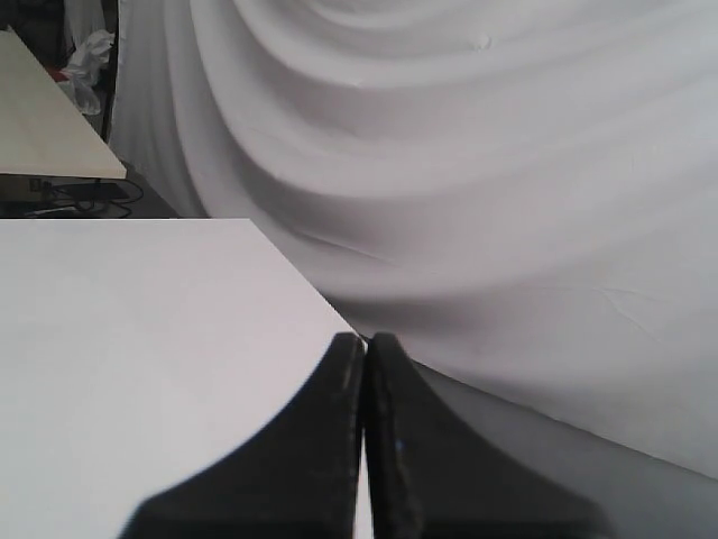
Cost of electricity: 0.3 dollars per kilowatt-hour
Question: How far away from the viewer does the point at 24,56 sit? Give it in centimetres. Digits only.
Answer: 198.8

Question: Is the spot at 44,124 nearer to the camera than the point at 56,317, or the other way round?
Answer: point at 56,317

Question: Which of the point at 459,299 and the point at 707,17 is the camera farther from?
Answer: point at 459,299

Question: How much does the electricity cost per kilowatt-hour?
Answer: The electricity costs 0.3 dollars per kilowatt-hour.

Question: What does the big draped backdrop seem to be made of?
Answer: White or pale grey fabric

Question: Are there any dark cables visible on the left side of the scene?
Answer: Yes, some dark cables are visible on the left, below the tan surface.

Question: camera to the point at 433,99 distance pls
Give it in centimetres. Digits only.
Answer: 98.7

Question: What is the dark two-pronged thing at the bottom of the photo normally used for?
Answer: It looks like a gripper, which is used for grasping and picking things up.

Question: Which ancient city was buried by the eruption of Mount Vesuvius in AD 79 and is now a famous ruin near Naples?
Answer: Pompeii

